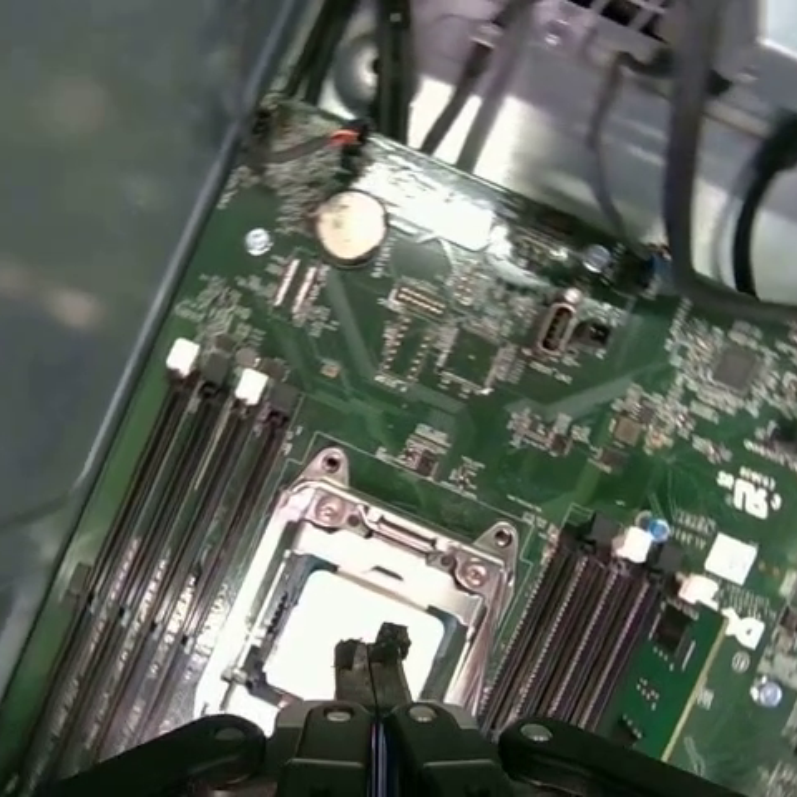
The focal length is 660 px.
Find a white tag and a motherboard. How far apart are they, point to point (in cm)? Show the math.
White tag: pixel (731, 557), depth ≈ 19.8 cm
Motherboard: pixel (447, 415), depth ≈ 19.8 cm
Offset in the image plane ≈ 9.7 cm
Depth offset = 19.8 - 19.8 = 0.0 cm
Total distance = sqrt(offset in the image plane^2 + depth offset^2) = sqrt(9.7^2 + 0.0^2) = 9.7 cm
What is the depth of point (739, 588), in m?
0.198
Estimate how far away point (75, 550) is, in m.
0.198
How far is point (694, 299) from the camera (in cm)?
18.4
